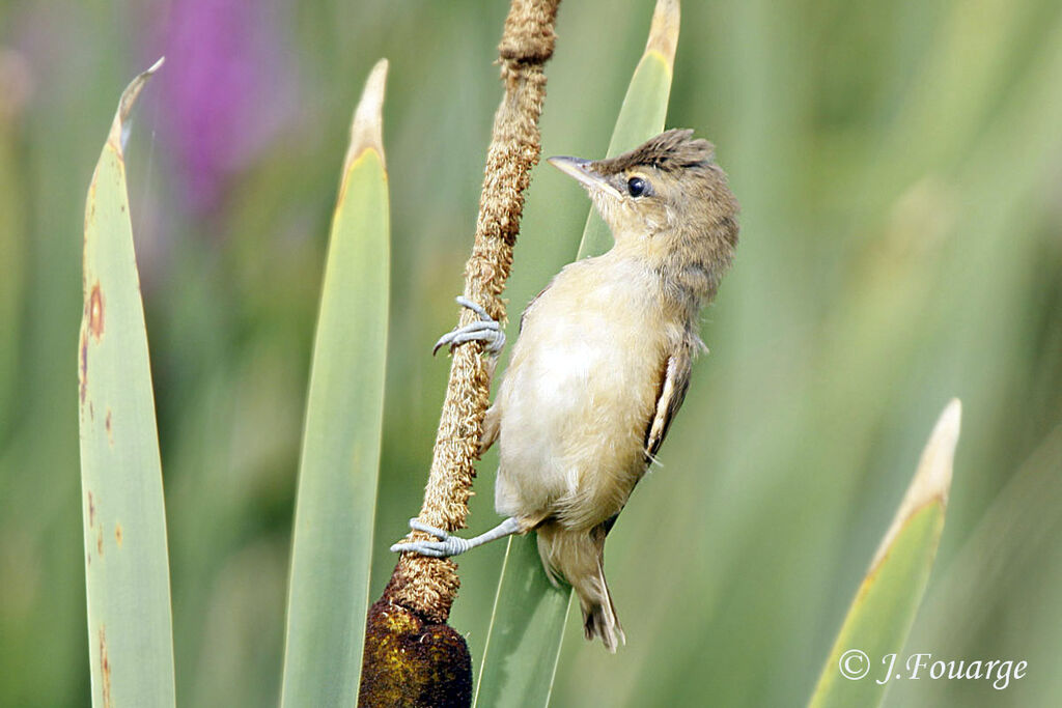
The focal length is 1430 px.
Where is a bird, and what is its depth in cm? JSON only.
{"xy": [605, 363], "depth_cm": 27.9}
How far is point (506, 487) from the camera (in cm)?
27.3
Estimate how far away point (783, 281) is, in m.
0.32
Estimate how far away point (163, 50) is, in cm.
28.9
